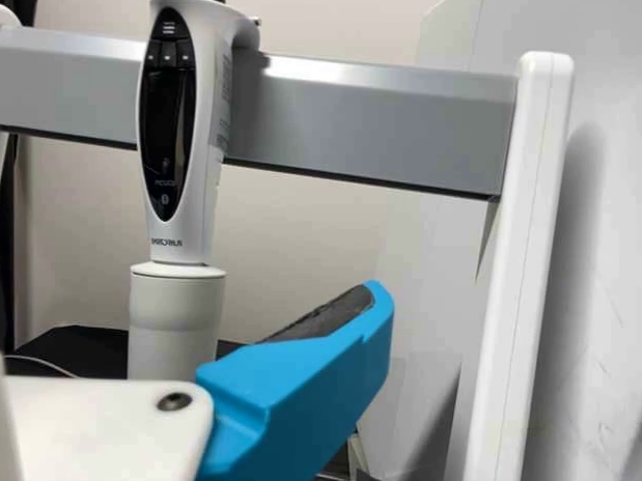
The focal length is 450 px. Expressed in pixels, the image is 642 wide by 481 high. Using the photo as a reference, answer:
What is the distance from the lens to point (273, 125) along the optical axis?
19.3 cm

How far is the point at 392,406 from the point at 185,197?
0.954 ft

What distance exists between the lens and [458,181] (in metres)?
0.18

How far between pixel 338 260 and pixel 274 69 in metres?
0.69

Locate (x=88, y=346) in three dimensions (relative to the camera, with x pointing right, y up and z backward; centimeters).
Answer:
(-42.6, -19.5, -83.9)

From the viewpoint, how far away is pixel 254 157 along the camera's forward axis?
19.4cm

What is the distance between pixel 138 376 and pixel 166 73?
11.7cm

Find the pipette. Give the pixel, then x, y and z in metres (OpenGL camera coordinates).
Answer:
[182,165], at (-0.054, 0.029, -0.175)

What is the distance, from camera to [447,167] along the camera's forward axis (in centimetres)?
18.3

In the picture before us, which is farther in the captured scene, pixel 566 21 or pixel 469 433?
pixel 566 21

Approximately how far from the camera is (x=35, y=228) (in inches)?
36.93

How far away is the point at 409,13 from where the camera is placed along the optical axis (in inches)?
32.01

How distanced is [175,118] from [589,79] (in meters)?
0.18

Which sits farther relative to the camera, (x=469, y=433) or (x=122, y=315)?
(x=122, y=315)

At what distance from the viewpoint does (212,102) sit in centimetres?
17.8

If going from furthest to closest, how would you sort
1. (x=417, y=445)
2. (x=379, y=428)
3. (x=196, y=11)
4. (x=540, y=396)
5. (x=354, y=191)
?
(x=354, y=191)
(x=379, y=428)
(x=417, y=445)
(x=540, y=396)
(x=196, y=11)

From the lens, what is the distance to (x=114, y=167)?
883 millimetres

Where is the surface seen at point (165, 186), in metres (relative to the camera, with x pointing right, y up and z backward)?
(-0.060, 0.021, -0.175)
